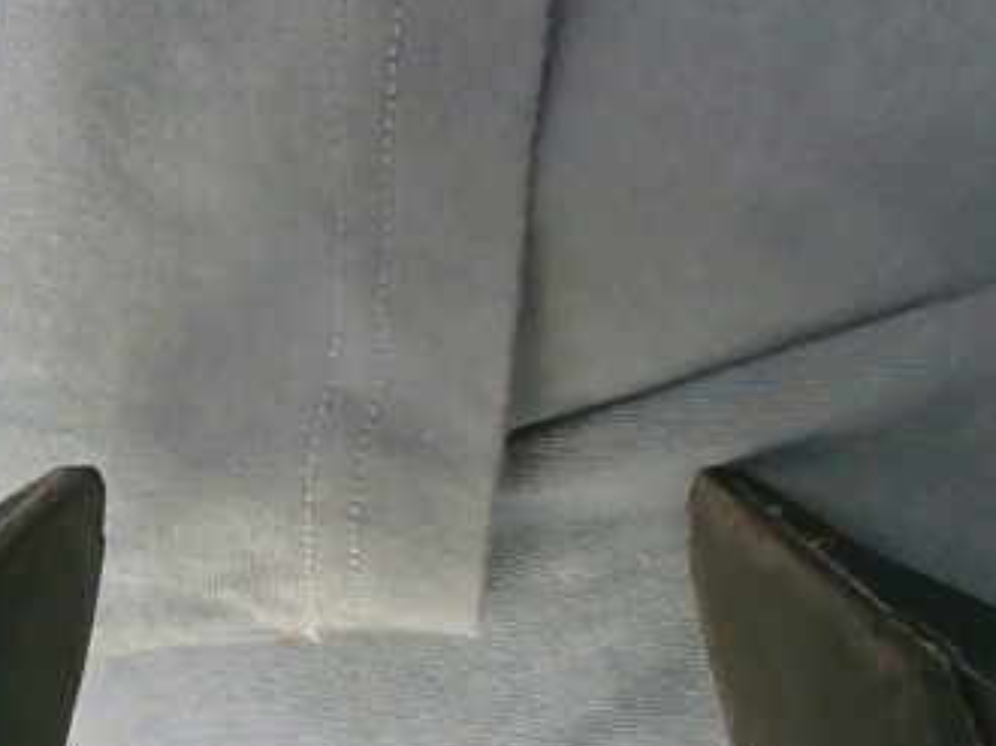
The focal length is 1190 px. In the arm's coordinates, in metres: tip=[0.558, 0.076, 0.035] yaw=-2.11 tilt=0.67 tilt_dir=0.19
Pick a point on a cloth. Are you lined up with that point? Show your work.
Cloth: pixel (399, 83)
Spot straight below the gripper: (404, 488)
Gap right in the image ≈ -0.001 m
Gap up in the image ≈ 0.052 m
Image right, in the arm's axes = (cos(yaw), sin(yaw)) = (cos(-2.11), sin(-2.11)) = (-0.513, -0.858)
Image up, in the arm's axes = (-sin(yaw), cos(yaw)) = (0.858, -0.513)
Move = gap right * image right + gap up * image up = -0.001 * (-0.513, -0.858) + 0.052 * (0.858, -0.513) = (0.045, -0.026) m
Target = tip + move = (0.558, 0.076) + (0.045, -0.026) = (0.603, 0.050) m
Distance to move = sqrt(0.045^2 + (-0.026)^2) = 0.052 m
Lined up (within 0.02 m)? 0.052 >= 0.02, so no
